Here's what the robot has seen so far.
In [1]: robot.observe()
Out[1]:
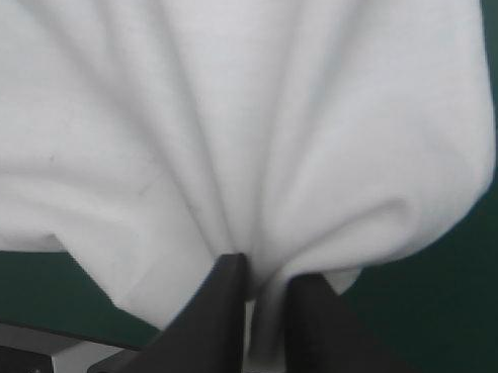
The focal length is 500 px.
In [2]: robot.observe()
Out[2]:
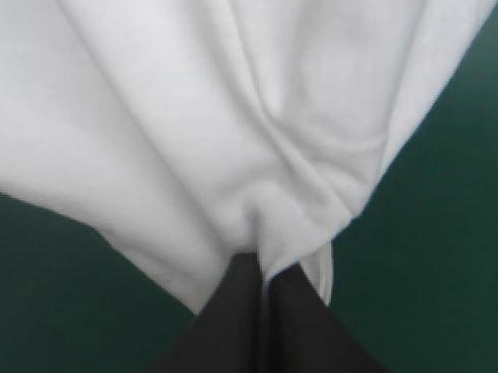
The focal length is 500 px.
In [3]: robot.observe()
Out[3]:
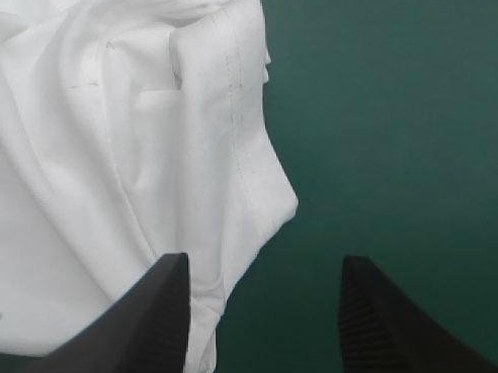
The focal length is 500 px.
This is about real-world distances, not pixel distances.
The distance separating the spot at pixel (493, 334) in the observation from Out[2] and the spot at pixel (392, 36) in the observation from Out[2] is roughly 4 inches.
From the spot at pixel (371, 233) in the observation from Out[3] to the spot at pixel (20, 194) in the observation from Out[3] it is 7 inches.
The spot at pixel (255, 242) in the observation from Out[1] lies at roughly 5 inches from the camera.
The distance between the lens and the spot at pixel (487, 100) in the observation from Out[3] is 10 inches.
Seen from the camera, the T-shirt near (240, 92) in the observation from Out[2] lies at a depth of 5 inches.
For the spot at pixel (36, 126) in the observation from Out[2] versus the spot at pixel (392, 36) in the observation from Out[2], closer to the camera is the spot at pixel (392, 36) in the observation from Out[2].
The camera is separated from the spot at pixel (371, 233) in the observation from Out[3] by 10 inches.
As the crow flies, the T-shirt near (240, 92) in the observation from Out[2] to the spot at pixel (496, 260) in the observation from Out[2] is 4 inches.
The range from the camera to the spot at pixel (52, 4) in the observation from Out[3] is 9 inches.
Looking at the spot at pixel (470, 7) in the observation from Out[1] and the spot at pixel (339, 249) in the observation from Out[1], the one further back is the spot at pixel (470, 7) in the observation from Out[1].
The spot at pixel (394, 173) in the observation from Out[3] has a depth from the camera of 10 inches.
